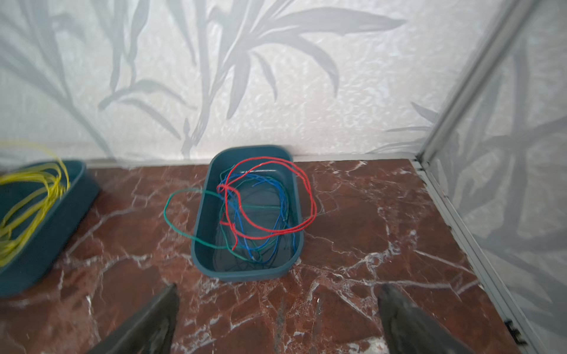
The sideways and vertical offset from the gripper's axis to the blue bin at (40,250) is 37.1 cm left and 14.9 cm down.
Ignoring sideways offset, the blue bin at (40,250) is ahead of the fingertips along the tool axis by 17.6 cm.
